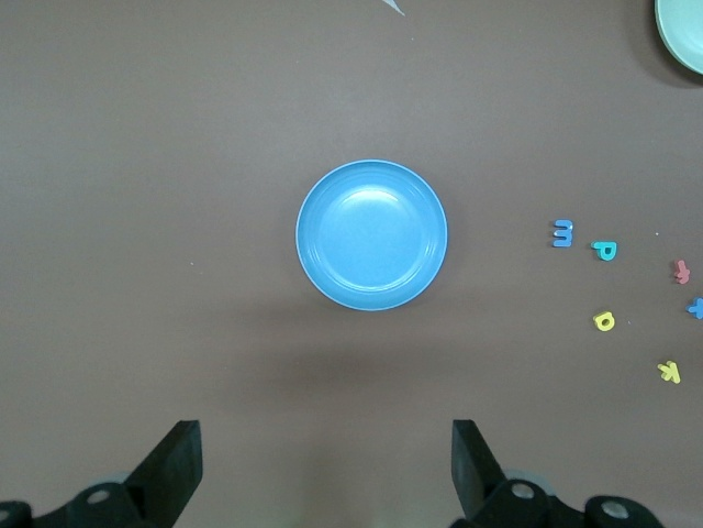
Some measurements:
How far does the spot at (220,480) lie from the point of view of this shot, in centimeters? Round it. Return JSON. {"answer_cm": 63}
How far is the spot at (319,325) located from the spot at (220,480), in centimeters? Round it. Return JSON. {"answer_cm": 28}
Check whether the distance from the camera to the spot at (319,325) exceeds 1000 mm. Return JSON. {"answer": false}
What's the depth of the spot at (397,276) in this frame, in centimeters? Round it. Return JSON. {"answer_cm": 58}
